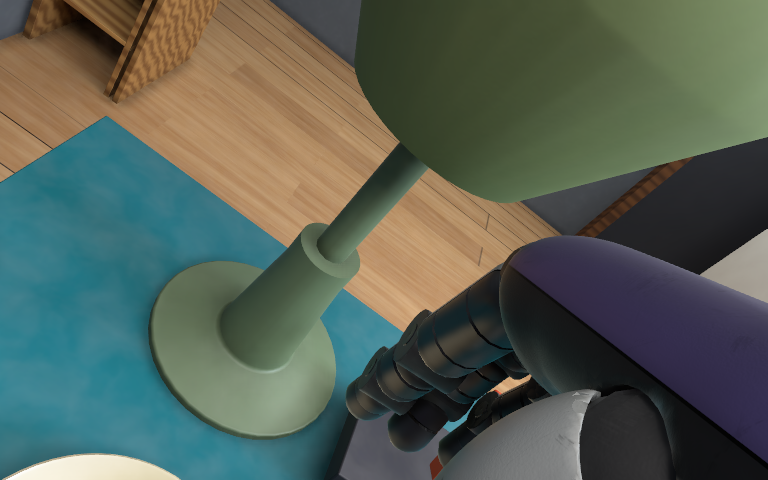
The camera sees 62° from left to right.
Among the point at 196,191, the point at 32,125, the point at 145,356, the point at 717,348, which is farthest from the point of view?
the point at 32,125

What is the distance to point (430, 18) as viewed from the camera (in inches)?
12.77

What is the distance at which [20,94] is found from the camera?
1711 millimetres

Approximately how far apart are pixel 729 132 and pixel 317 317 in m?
0.371

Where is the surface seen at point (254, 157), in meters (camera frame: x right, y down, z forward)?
(-0.432, -0.275, 2.139)

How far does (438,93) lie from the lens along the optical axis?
350 mm

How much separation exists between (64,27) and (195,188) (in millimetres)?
1583

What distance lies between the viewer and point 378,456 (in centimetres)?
59.3

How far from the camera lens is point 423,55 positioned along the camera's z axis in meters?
0.342

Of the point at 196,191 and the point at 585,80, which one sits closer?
the point at 585,80

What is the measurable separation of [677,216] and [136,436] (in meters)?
2.946

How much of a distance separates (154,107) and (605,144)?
1.896m

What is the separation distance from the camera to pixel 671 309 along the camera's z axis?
5.20 inches

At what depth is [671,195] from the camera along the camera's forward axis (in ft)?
9.674

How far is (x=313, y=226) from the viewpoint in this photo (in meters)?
0.559

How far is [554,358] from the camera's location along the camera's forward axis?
0.528 ft

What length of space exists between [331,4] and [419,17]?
2.733 meters

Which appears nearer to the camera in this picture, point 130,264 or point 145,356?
point 145,356

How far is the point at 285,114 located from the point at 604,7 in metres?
2.234

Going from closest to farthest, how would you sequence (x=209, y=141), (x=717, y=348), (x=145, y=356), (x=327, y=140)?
(x=717, y=348)
(x=145, y=356)
(x=209, y=141)
(x=327, y=140)

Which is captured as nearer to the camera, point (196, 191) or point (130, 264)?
point (130, 264)

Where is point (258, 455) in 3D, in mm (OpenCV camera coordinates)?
(-112, 193, 573)

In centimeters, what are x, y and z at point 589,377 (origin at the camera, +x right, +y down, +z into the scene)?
(4.6, 3.1, 14.2)
